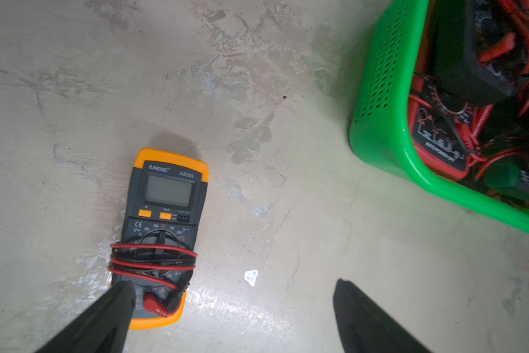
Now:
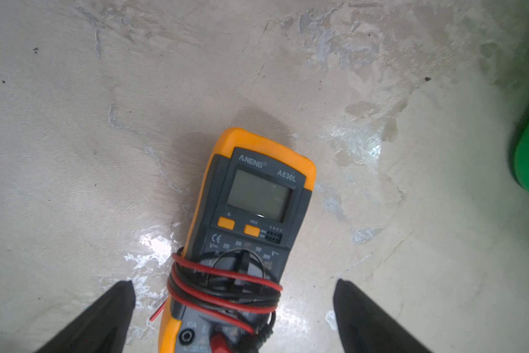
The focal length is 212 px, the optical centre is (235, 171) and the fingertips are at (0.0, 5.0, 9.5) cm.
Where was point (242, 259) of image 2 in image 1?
[159, 236]
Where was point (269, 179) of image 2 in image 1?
[174, 179]
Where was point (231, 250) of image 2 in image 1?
[151, 231]
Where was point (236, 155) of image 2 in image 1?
[146, 166]
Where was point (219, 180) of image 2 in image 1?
[135, 185]
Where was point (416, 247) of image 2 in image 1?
[300, 212]
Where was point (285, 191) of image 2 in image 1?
[189, 186]
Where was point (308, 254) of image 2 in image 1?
[223, 231]
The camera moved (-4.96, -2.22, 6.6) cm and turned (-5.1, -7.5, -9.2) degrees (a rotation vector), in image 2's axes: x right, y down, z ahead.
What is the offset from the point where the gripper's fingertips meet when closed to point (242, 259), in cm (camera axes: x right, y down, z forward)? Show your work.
In image 1: (159, 236)
Lens distortion: small
Corrected for the turn = (159, 236) rotated by (5.1, 7.5, 9.2) degrees = (183, 204)
Disparity in x = 183 − 242 = -59 px
Pixels from centre = 183 − 235 = -52 px
Depth = (focal length × move right − pixels from centre × move ahead) ÷ disparity = (212 × (-4.96) − (-52) × 6.6) ÷ (-59) = (-1051.52 − (-343.2)) ÷ (-59) = -708.32 ÷ (-59) = 12.0 cm
Right of the camera ≈ 0.4 cm
Down from the camera ≈ 4.7 cm
Offset = (right, down, depth) − fingertips = (0.4, 4.7, 12.0) − (0.0, 5.0, 9.5) = (0.4, -0.3, 2.5) cm
Is that point where the fingertips would close? no
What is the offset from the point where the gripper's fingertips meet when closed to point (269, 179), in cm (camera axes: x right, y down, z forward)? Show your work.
In image 1: (174, 179)
Lens distortion: small
Corrected for the turn = (174, 179) rotated by (5.1, 7.5, 9.2) degrees = (204, 153)
Disparity in x = 204 − 269 = -65 px
Pixels from centre = 204 − 235 = -31 px
Depth = (focal length × move right − pixels from centre × move ahead) ÷ disparity = (212 × (-4.96) − (-31) × 6.6) ÷ (-65) = (-1051.52 − (-204.6)) ÷ (-65) = -846.92 ÷ (-65) = 13.0 cm
Right of the camera = (x − centre x) × depth ÷ focal length = (269 − 235) × 13.0 ÷ 212 = 2.1 cm
Down from the camera = (y − centre y) × depth ÷ focal length = (179 − 171) × 13.0 ÷ 212 = 0.5 cm
Offset = (right, down, depth) − fingertips = (2.1, 0.5, 13.0) − (0.0, 5.0, 9.5) = (2.1, -4.5, 3.5) cm
Is that point where the fingertips would close? no
